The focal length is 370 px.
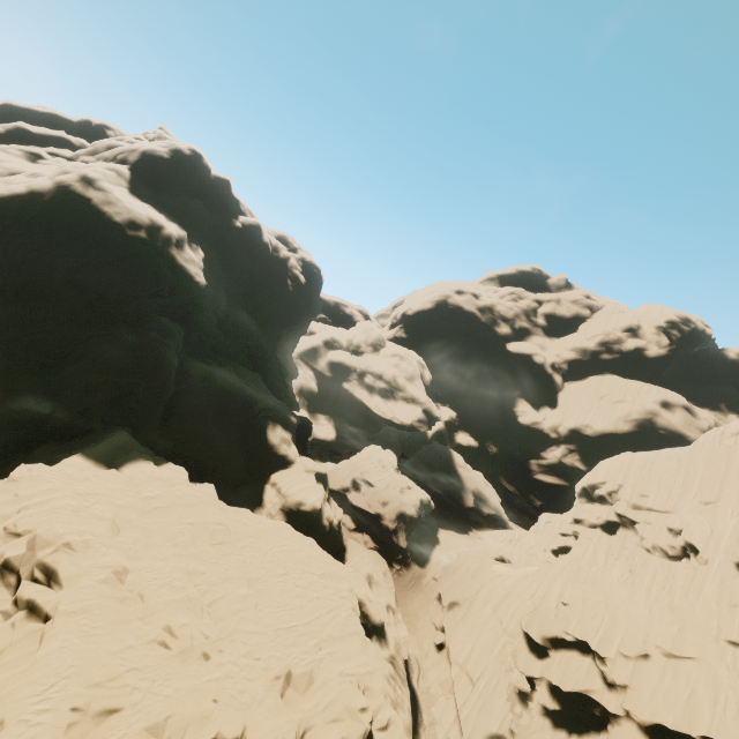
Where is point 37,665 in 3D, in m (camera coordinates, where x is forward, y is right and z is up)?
(12.28, -11.03, -9.84)

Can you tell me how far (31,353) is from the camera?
28516 millimetres

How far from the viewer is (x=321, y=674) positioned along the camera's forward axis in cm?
1952

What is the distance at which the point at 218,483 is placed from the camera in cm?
3609

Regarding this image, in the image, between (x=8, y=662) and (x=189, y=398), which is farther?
(x=189, y=398)

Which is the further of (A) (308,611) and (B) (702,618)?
(B) (702,618)

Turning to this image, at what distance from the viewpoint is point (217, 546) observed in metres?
24.3

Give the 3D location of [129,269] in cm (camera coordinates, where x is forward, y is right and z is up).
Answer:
(3244, -2103, 877)

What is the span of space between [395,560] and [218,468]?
27.3 metres

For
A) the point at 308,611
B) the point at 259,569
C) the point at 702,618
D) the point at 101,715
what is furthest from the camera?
the point at 702,618

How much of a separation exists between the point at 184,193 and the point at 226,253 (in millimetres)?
8191

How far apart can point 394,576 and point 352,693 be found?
96.3 feet

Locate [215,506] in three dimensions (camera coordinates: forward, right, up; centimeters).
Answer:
(2662, -1111, -986)

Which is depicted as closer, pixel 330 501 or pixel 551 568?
pixel 330 501

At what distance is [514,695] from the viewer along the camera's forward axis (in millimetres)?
32281

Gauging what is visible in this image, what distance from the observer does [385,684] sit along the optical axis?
28531 millimetres

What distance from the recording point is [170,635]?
640 inches

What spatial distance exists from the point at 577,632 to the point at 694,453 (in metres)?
32.3

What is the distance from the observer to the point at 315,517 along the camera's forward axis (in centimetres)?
3553

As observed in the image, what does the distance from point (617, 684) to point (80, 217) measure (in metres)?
57.2

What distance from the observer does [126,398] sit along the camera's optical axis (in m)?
31.0

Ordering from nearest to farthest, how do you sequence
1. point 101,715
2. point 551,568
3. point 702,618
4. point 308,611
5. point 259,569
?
point 101,715 → point 308,611 → point 259,569 → point 702,618 → point 551,568

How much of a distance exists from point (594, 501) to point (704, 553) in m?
18.8
